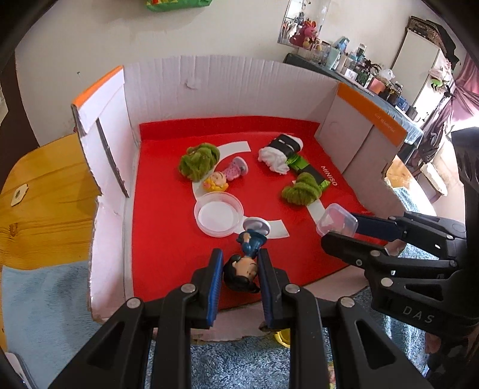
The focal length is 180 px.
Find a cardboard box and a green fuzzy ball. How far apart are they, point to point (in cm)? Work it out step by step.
Cardboard box: at (361, 139), depth ≈ 18.3 cm
Green fuzzy ball: at (200, 158), depth ≈ 16.1 cm
Difference in the image plane ≈ 19.4 cm
Depth difference = 18.3 - 16.1 = 2.2 cm
Distance = √(difference in the image plane² + depth difference²) = √(19.4² + 2.2²) = 19.5 cm
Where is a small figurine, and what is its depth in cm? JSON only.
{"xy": [240, 270], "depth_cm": 10.3}
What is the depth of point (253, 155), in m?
0.21
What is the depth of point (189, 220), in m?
0.15
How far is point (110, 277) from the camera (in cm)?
9.4
